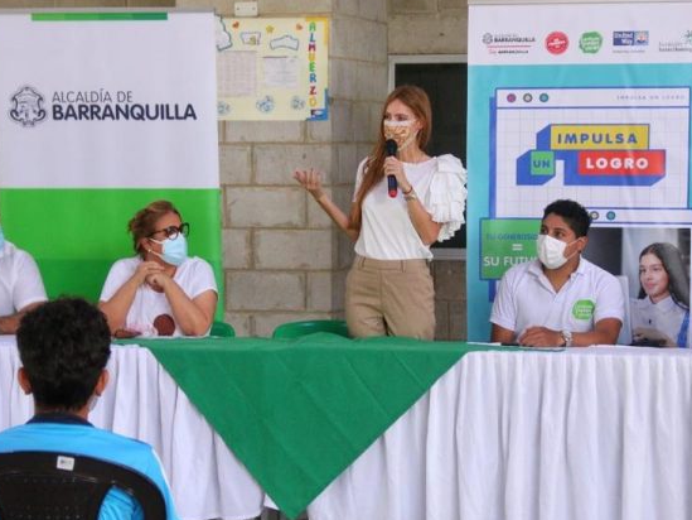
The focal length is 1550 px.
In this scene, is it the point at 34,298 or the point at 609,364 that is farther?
the point at 34,298

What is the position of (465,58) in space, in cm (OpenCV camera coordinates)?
(62, -104, 802)

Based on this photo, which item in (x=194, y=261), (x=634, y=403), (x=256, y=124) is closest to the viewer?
(x=634, y=403)

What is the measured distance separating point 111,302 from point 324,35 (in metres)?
2.13

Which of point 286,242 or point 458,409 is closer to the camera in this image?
point 458,409

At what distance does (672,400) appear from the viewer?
487cm

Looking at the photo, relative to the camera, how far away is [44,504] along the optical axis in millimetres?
2799

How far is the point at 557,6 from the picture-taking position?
634 cm

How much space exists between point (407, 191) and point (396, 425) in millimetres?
1188

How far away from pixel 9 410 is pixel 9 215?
4.63 ft

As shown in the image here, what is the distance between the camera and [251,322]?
25.1ft

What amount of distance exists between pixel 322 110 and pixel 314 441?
2.66m

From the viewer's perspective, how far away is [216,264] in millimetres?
6242

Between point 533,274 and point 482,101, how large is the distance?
90 centimetres

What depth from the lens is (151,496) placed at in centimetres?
278

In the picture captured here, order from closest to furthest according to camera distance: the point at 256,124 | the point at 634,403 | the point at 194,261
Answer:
the point at 634,403 < the point at 194,261 < the point at 256,124

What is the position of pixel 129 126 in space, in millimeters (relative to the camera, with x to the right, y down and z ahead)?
(-888, -545, 6360)

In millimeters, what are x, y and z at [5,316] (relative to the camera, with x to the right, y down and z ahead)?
(-1305, 215, 5954)

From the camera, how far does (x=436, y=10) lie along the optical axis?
8016mm

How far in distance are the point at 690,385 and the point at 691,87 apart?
182 cm

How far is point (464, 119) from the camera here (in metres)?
8.04

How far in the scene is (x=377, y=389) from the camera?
4996 millimetres

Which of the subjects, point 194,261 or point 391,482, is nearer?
point 391,482
